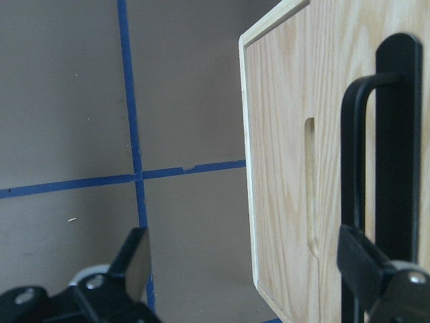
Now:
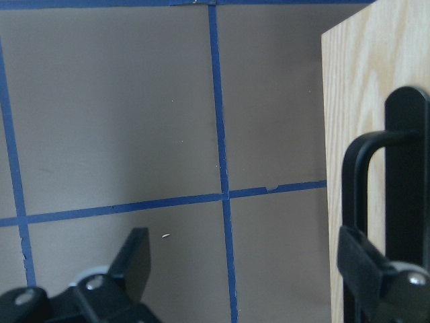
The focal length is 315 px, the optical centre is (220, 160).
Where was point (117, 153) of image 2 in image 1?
[13, 130]
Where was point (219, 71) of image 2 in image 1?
[128, 44]
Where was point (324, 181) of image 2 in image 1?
[242, 160]
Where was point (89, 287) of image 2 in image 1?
on the gripper
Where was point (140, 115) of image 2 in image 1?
[39, 89]
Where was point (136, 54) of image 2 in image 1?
[32, 21]
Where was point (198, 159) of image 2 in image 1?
[107, 138]
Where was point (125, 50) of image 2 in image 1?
[18, 16]
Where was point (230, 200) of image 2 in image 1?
[144, 181]
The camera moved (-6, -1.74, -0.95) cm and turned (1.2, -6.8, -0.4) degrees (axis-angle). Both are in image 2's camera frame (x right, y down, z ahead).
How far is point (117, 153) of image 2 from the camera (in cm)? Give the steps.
In image 1: (13, 130)
Lens distortion: small
Without the rotation = (13, 130) rotated by (-1.2, 6.8, 0.4) degrees = (63, 137)
Shift in x = 63 - 117 = -54 px
Pixels from centre = 63 - 220 = -157 px
Depth = (focal length × move right - pixels from centre × move ahead) / shift = (315 × (-6) - (-157) × (-0.95)) / (-54) = (-1890 - 149.15) / (-54) = -2039.15 / (-54) = 37.8 cm
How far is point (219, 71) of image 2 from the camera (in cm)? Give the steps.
In image 1: (128, 44)
Lens distortion: small
Without the rotation = (128, 44) rotated by (-1.2, 6.8, 0.4) degrees = (169, 54)
Shift in x = 169 - 219 = -50 px
Pixels from centre = 169 - 220 = -51 px
Depth = (focal length × move right - pixels from centre × move ahead) / shift = (315 × (-6) - (-51) × (-0.95)) / (-50) = (-1890 - 48.45) / (-50) = -1938.45 / (-50) = 38.8 cm
